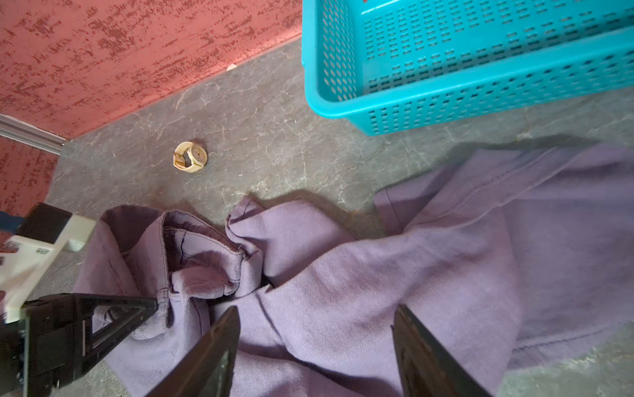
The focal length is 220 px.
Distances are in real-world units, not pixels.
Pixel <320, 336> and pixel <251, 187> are 0.203 m apart.
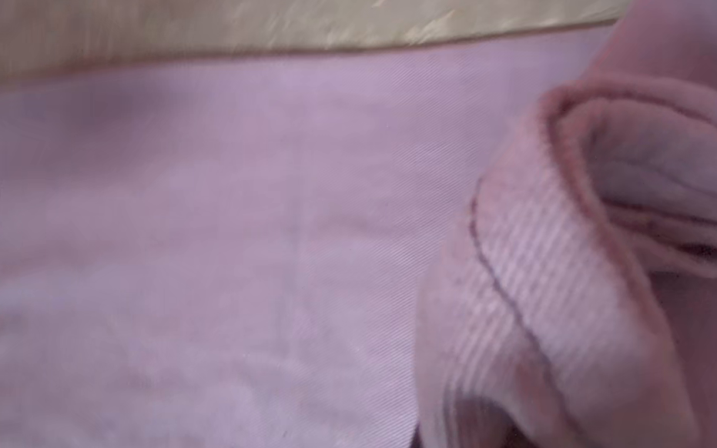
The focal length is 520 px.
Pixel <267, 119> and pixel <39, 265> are 0.197 m apart.
